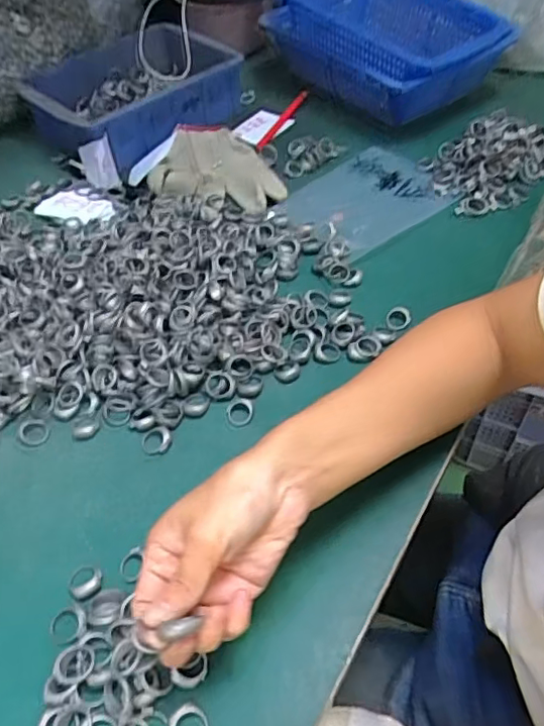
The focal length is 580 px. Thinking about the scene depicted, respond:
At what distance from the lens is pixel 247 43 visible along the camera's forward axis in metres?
0.905

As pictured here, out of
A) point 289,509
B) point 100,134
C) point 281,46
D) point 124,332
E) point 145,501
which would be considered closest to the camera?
point 289,509

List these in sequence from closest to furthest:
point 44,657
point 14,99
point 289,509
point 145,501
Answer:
point 289,509, point 44,657, point 145,501, point 14,99

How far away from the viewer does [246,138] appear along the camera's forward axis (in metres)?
0.784

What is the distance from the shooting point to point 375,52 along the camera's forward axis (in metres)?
0.859

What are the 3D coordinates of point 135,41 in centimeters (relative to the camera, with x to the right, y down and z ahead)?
(-18.9, -44.5, 85.8)

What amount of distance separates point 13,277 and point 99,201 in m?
0.157

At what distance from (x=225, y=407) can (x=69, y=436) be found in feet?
0.415

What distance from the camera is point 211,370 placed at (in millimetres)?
495

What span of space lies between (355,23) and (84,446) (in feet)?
2.414

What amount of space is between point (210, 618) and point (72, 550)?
14.9cm

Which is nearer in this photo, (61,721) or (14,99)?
(61,721)

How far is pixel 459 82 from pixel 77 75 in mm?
516

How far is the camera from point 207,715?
32.3 centimetres

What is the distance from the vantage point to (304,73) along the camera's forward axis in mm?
881

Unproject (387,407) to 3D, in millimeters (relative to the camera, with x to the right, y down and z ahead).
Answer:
(73, 28, 363)

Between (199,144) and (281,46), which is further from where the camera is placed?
(281,46)

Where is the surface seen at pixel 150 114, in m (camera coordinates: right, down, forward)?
(-0.141, -0.290, 0.716)

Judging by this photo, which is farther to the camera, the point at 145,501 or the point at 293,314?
the point at 293,314

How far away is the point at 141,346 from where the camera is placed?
0.496m

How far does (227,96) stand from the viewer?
2.624 feet

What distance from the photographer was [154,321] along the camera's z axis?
1.750ft

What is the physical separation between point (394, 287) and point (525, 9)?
1.768ft
